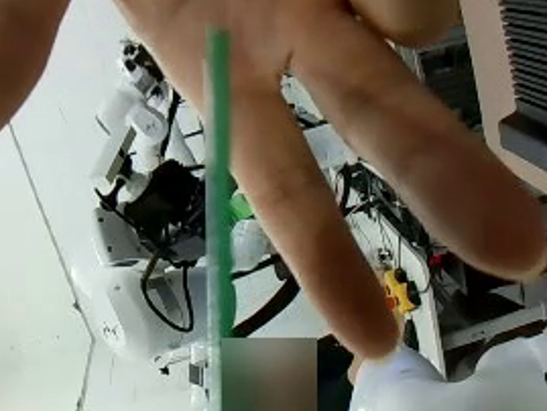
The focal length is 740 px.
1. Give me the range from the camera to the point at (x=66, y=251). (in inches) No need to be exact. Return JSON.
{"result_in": 200}
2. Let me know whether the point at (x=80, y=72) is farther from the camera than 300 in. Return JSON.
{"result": false}
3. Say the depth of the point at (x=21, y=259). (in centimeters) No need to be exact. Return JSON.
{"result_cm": 499}
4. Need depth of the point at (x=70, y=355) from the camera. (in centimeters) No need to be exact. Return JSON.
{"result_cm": 537}
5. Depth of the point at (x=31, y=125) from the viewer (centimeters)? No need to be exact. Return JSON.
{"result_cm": 464}
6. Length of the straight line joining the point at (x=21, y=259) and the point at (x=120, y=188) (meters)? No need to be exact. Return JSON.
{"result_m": 4.55}
